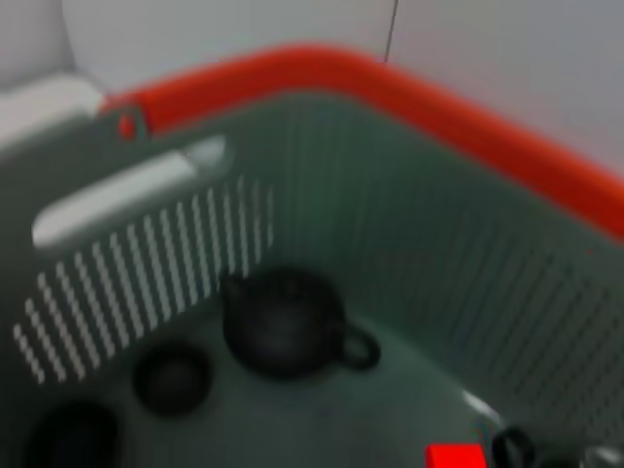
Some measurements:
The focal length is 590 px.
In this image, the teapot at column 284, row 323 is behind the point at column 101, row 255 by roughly 56 mm.
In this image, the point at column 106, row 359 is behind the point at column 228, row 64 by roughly 56 mm.
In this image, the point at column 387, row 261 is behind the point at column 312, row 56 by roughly 57 mm.
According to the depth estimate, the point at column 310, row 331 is 371 mm from the camera.
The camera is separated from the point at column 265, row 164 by 350 mm.
